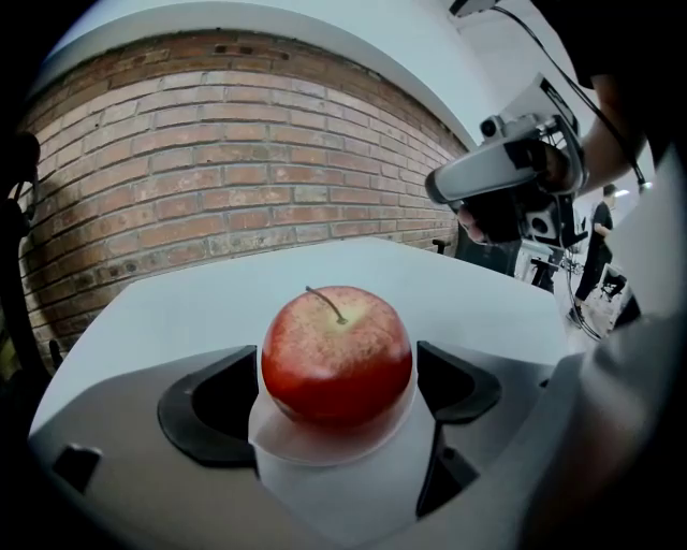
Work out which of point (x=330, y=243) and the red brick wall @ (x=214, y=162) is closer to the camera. The red brick wall @ (x=214, y=162).
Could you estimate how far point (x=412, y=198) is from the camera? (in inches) 28.3 inches.
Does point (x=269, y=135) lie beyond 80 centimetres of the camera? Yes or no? No.
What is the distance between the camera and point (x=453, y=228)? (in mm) 1136 millimetres.
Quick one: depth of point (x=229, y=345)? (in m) 0.136 metres.
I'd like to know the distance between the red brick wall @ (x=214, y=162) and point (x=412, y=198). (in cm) 78.8 centimetres.
